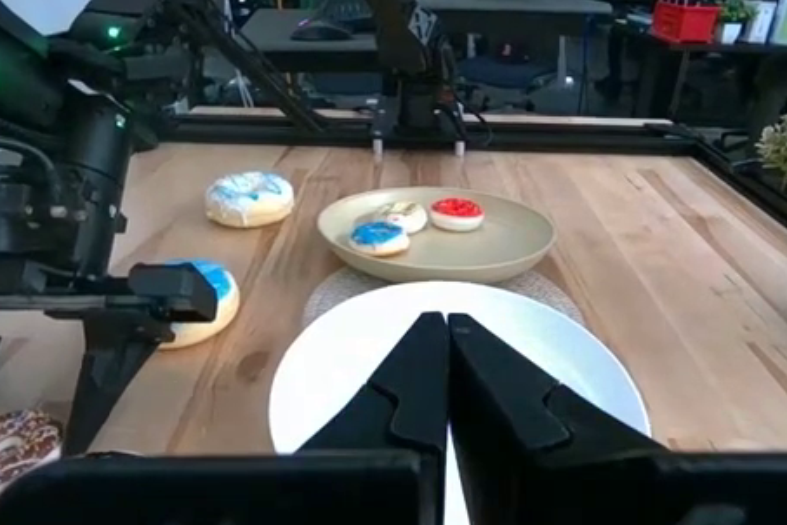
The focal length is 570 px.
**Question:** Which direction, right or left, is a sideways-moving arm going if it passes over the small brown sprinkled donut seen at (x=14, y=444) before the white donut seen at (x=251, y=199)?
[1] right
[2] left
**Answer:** [1] right

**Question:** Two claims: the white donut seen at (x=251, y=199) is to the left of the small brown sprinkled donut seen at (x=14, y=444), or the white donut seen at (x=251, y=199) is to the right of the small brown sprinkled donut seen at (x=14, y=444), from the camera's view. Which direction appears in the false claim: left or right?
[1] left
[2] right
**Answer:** [1] left

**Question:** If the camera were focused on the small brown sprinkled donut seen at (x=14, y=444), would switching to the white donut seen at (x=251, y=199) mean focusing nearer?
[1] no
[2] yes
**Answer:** [1] no

